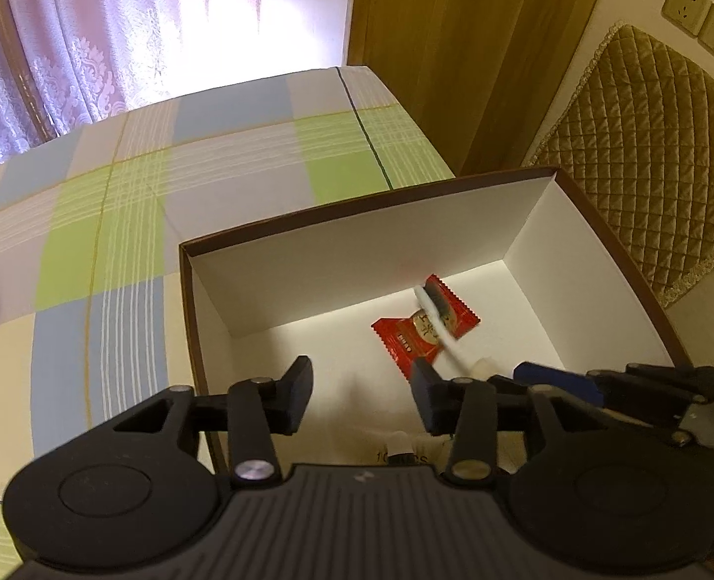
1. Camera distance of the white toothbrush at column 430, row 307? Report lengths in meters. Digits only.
0.26
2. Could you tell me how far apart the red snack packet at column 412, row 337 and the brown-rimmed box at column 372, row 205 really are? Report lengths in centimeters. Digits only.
10
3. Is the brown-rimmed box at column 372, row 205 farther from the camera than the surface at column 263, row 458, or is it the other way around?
brown-rimmed box at column 372, row 205
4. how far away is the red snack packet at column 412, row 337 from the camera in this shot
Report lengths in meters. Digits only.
0.25
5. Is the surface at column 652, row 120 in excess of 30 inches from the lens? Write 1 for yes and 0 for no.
0
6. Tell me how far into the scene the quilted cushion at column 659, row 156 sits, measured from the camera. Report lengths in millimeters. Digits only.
428
